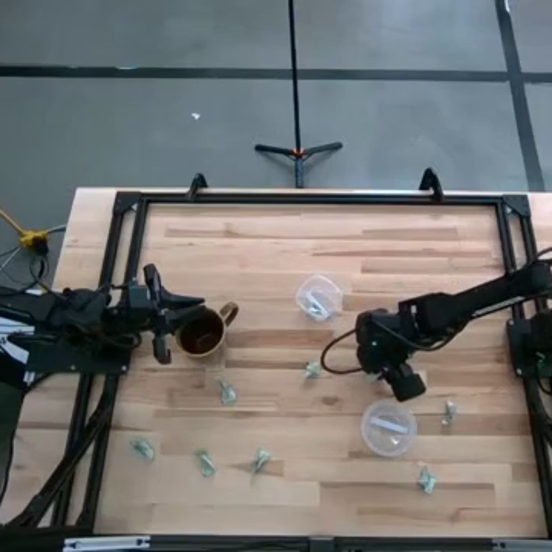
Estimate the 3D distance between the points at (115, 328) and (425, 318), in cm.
53.0
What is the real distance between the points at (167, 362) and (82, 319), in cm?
16.3
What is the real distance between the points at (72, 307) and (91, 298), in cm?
3.1
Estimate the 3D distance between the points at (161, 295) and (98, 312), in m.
0.116
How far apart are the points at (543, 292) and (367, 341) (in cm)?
29.3
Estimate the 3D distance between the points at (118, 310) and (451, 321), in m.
0.565
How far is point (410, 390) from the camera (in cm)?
91.8
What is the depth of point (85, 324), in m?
0.779
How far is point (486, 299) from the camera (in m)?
0.742
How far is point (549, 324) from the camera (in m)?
0.883
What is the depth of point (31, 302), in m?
0.862
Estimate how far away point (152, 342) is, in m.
0.830
